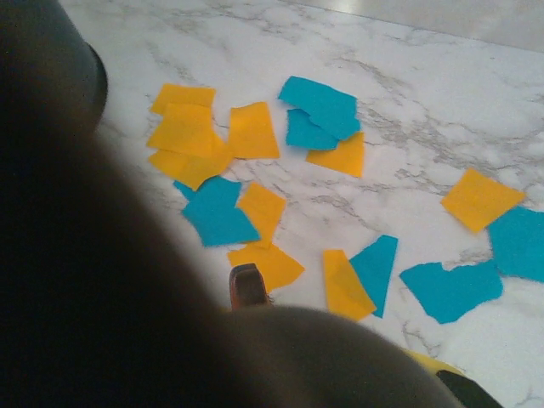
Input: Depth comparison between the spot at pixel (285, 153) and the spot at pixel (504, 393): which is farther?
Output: spot at pixel (285, 153)
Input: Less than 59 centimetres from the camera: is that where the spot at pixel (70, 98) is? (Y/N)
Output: Y
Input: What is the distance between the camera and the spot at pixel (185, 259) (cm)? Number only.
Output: 28.0
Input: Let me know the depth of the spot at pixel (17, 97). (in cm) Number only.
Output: 26.2
